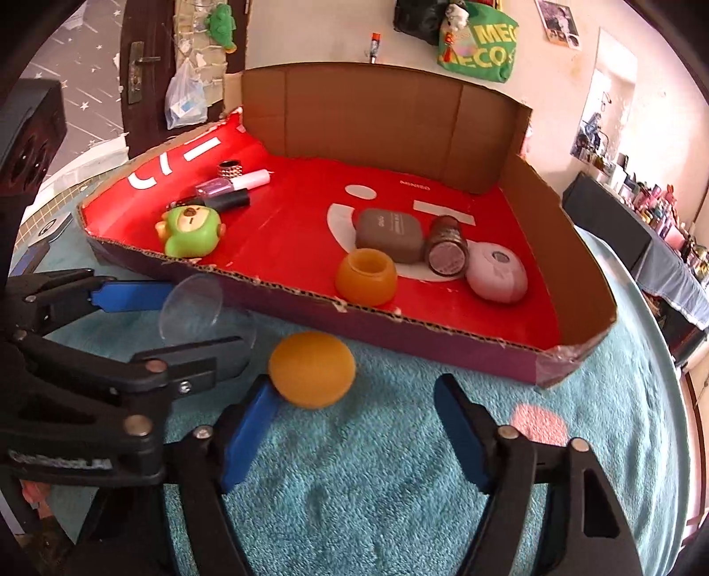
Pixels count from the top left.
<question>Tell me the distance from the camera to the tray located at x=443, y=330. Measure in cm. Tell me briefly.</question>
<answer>Looks like 9.8 cm.</answer>
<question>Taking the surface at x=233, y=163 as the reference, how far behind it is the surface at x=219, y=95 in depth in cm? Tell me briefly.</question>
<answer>64.4 cm farther.</answer>
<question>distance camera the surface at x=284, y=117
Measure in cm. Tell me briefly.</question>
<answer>Around 28.0 cm.</answer>
